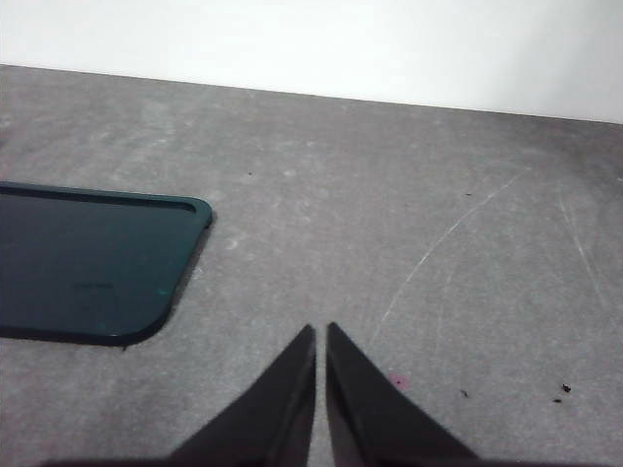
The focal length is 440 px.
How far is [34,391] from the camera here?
231mm

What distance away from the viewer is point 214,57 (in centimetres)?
66.7

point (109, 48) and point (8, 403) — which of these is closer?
point (8, 403)

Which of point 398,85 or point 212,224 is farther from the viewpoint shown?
point 398,85

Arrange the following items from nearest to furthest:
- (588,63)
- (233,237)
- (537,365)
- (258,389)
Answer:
1. (258,389)
2. (537,365)
3. (233,237)
4. (588,63)

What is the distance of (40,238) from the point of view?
334 millimetres

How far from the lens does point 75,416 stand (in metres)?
0.22

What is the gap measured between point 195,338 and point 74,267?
109mm

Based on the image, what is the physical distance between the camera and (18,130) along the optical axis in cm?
49.8

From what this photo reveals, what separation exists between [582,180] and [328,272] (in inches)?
13.84

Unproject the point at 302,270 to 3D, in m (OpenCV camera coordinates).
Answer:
(-0.007, 0.028, 0.330)

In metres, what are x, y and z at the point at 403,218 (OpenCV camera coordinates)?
(0.084, -0.014, 0.404)

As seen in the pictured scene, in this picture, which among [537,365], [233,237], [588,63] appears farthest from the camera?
[588,63]

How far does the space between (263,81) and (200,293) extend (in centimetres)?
46.7

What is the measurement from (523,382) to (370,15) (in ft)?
1.76

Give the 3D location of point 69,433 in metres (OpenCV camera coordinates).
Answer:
(-0.115, 0.095, 0.214)

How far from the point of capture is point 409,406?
0.261 ft

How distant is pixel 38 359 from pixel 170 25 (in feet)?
1.79

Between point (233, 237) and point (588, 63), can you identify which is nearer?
point (233, 237)

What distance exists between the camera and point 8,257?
0.31m

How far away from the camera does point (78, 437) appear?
8.37 inches

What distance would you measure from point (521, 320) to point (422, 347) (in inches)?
3.16

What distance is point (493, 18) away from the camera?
613 millimetres
